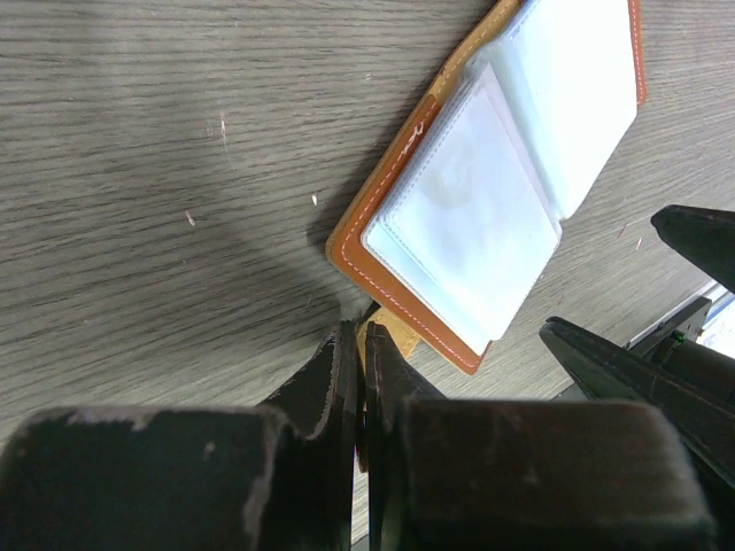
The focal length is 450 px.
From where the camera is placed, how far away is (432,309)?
0.520 feet

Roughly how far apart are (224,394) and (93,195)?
6.7 centimetres

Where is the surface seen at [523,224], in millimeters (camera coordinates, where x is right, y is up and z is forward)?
(60, 21, 174)

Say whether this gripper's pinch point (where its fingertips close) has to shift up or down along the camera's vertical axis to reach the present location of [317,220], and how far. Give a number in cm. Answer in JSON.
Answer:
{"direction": "up", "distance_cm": 3.5}

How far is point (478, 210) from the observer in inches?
6.06

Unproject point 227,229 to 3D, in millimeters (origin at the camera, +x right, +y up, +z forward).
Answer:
(-36, 12, 114)

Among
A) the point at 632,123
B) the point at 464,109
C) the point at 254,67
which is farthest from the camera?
the point at 632,123

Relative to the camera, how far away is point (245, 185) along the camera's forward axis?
11.3 centimetres

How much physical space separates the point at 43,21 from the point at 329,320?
10.1 centimetres

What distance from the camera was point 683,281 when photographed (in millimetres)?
389

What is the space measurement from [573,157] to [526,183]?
32 mm

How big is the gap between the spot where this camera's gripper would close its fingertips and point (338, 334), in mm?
21

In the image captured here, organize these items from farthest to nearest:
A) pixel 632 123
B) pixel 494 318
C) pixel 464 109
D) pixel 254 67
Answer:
pixel 632 123
pixel 494 318
pixel 464 109
pixel 254 67

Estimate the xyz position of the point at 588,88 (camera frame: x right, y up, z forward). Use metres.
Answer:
(0.085, 0.073, 0.172)

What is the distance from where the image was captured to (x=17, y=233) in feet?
0.29

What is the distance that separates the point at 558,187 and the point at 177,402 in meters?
0.16

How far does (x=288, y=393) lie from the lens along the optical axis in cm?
8.7

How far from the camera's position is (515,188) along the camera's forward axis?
16.3cm

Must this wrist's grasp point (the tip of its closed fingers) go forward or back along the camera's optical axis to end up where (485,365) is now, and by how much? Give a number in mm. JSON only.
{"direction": "forward", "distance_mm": 75}

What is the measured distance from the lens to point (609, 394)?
140mm

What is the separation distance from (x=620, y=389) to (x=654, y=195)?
7.68 inches

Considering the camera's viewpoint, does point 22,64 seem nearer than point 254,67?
Yes

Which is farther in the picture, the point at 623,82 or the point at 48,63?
the point at 623,82

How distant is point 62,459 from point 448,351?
0.15 m

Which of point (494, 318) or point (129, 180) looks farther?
point (494, 318)

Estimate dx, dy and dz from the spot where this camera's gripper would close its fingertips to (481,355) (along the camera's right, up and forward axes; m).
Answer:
(0.051, -0.014, 0.041)

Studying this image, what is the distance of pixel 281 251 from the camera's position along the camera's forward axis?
0.415ft
